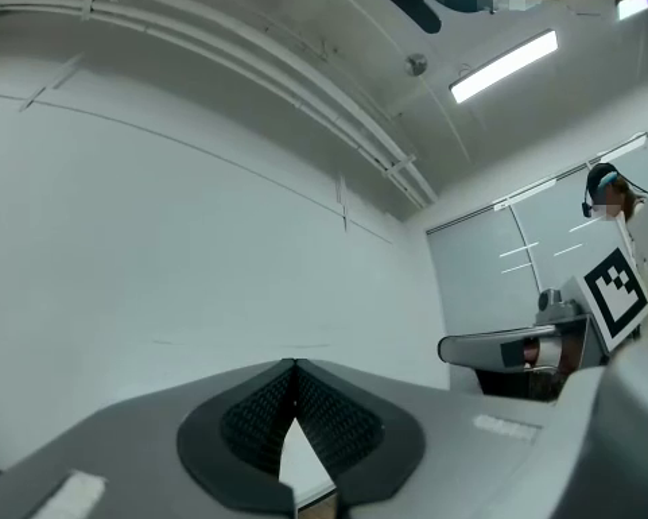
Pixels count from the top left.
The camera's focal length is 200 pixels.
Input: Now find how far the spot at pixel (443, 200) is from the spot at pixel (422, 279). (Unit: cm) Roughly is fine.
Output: ~105 cm
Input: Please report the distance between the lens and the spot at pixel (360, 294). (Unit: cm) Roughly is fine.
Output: ~160 cm
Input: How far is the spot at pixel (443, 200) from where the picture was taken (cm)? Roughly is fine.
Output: ~245 cm
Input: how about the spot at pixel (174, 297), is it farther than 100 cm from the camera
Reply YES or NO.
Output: NO
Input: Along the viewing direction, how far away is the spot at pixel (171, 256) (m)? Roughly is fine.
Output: ~0.73 m
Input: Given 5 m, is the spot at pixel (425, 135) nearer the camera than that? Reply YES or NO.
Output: YES
